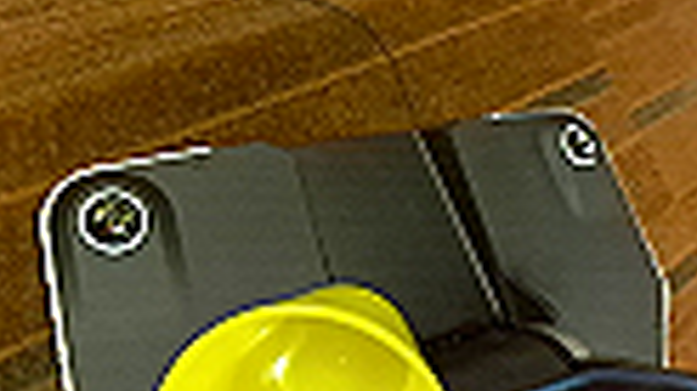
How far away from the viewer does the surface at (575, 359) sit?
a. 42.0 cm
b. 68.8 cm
a. 42.0 cm
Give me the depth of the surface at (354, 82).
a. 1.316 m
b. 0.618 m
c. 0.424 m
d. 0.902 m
d. 0.902 m
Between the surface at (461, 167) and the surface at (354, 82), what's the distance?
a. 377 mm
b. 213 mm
a. 377 mm
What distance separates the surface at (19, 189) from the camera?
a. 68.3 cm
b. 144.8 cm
a. 68.3 cm
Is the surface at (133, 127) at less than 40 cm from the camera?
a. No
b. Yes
a. No
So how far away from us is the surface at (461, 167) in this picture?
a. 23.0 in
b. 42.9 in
a. 23.0 in
